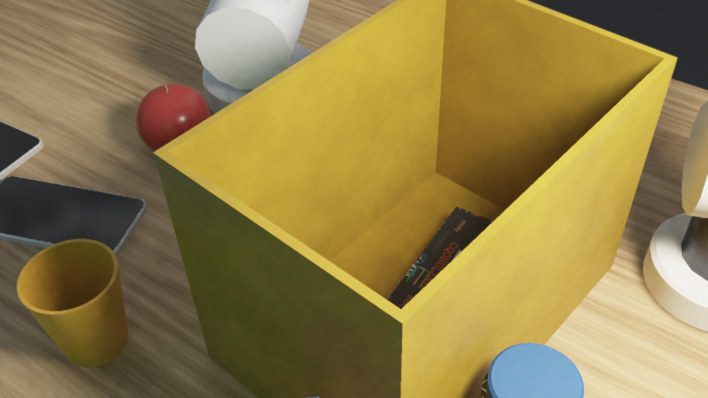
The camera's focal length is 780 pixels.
Operator: Given the spot at pixel 543,143 and the spot at pixel 276,294, return the one farther from the camera.
Robot: The spot at pixel 543,143.
Operator: How far does the camera sit from the spot at pixel 82,223?
Robot: About 739 mm.
Operator: Check whether the distance from the camera to the cup at 73,287 is below 400 mm.
Robot: No.
Operator: Nearer to camera: the spot at pixel 274,237, or the phone at 65,214?
Robot: The spot at pixel 274,237.
Operator: how far away is the spot at pixel 399,234 from the camera in this shot
Robot: About 724 mm.
Operator: the depth at the spot at pixel 242,387?
Robot: About 615 mm.
Operator: Looking at this photo, what's the depth of the spot at pixel 490,9?
Robot: About 622 mm.
